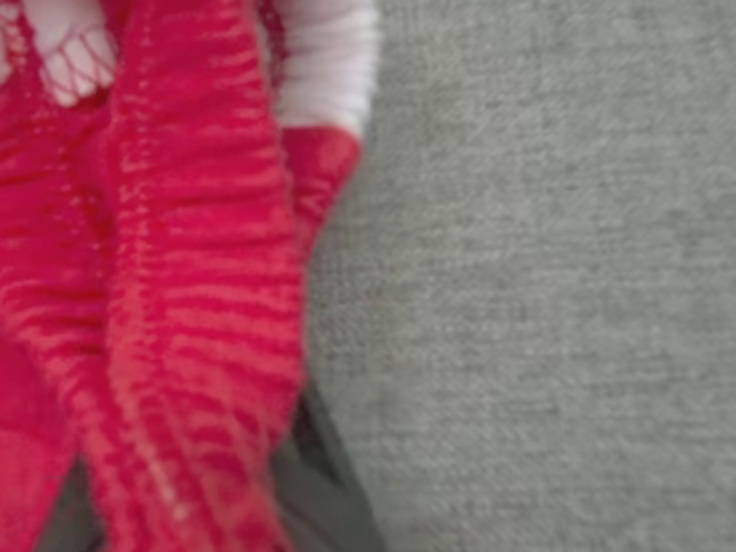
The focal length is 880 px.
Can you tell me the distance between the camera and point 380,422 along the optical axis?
3.80 inches

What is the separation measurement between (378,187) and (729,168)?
38 millimetres

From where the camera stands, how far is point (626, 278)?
101 millimetres

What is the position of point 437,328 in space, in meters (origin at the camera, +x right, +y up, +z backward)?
(0.007, -0.006, -0.100)

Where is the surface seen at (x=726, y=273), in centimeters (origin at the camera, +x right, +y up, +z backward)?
(3.6, 0.0, -10.0)

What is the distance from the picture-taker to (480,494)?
93 millimetres

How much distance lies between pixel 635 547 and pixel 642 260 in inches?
1.18

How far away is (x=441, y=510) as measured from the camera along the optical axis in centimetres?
9.3

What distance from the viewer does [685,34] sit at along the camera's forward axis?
11.3cm

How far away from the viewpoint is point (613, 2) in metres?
0.117

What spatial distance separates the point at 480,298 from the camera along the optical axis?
101 mm

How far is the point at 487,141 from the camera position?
0.109 m

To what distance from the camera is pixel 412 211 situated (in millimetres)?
106

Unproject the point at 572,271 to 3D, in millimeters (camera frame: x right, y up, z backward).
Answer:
(22, 0, -101)

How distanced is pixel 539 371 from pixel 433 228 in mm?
20
